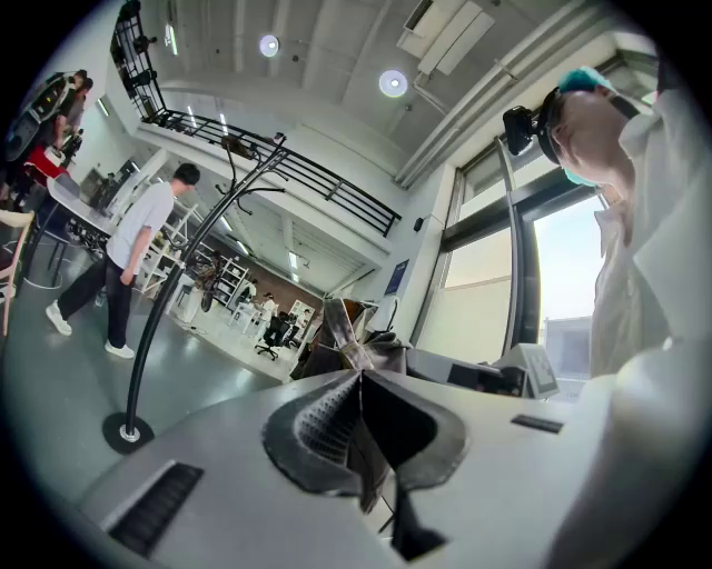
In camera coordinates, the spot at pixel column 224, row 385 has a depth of 162 cm.
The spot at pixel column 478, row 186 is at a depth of 207 cm.
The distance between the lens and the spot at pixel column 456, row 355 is 114 cm.
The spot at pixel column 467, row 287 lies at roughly 138 cm from the camera.
